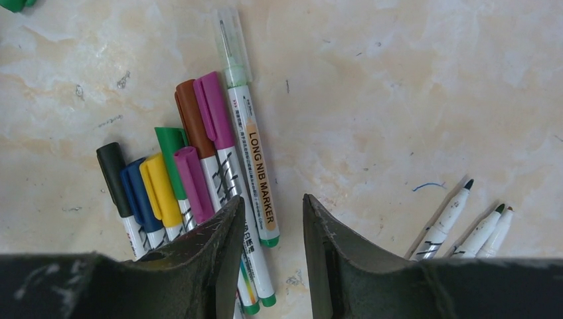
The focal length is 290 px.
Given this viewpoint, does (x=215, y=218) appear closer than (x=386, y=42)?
Yes

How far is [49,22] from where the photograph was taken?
0.15m

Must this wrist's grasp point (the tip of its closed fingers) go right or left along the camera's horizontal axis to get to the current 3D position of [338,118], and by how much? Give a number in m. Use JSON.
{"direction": "right", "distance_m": 0.036}

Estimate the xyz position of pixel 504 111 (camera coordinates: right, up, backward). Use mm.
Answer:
(132, 30, -168)

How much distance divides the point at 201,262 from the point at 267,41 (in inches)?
4.98

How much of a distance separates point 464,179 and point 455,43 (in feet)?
0.26

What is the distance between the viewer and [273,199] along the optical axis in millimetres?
172

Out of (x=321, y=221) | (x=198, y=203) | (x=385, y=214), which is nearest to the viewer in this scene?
(x=321, y=221)

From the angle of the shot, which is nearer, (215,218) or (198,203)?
(215,218)

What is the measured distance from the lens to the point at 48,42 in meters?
0.15

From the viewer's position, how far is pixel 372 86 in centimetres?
16.3

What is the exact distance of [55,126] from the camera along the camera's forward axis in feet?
0.53

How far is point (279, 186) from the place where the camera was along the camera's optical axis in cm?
17.1

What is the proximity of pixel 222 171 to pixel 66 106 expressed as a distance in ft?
0.31

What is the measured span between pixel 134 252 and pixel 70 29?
127 millimetres

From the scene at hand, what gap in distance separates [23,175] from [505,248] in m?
0.30

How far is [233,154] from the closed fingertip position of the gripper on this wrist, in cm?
3.5

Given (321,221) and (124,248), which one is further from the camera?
(124,248)

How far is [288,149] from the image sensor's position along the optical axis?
0.548 ft

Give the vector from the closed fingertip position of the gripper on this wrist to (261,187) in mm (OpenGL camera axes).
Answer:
(-7, 6, -10)

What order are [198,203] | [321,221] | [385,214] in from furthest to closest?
[385,214] > [198,203] > [321,221]

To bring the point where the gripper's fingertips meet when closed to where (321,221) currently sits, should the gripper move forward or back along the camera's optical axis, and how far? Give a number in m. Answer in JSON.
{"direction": "back", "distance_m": 0.045}

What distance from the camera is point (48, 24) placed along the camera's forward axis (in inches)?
5.96

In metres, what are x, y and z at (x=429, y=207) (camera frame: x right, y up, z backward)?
(0.091, -0.028, -0.176)

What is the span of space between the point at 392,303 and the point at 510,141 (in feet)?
0.59

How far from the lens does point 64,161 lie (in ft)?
0.54

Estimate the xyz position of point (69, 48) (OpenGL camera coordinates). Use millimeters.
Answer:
(-115, 61, -154)
